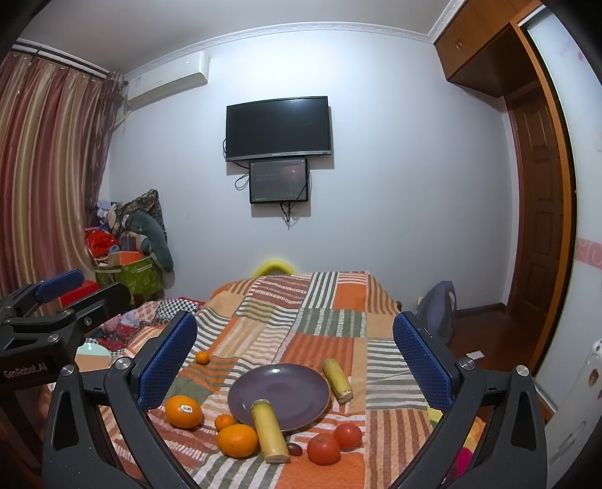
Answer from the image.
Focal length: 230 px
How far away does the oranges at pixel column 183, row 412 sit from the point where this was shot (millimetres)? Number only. 282
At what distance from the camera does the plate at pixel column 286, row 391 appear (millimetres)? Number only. 405
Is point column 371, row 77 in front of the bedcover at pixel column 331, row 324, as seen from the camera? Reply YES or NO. NO.
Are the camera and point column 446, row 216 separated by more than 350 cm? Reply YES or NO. NO.
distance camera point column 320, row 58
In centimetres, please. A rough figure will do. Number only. 134
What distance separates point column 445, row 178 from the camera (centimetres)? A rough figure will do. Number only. 142
